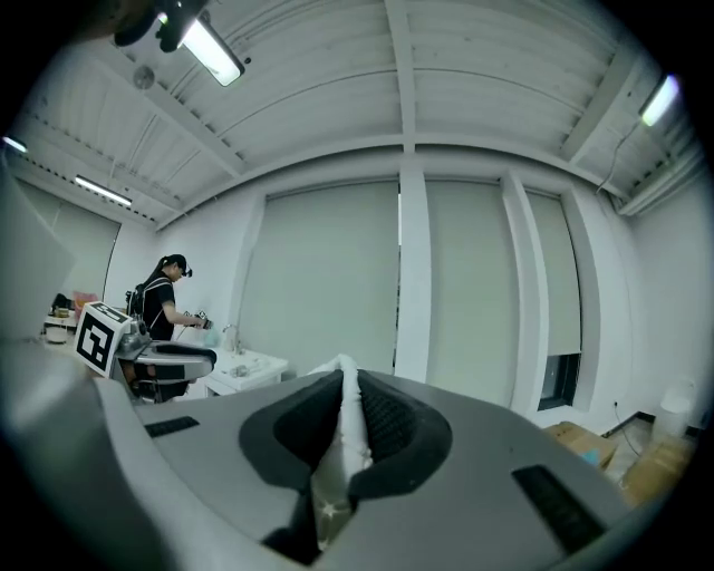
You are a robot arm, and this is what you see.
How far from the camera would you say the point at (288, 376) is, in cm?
129.8 cm

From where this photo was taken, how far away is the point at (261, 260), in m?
1.589 m

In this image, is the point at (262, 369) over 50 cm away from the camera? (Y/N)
Y

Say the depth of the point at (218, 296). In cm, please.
146.9 cm

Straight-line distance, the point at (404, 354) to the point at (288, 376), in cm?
98.9 cm

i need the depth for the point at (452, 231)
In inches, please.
48.1 in

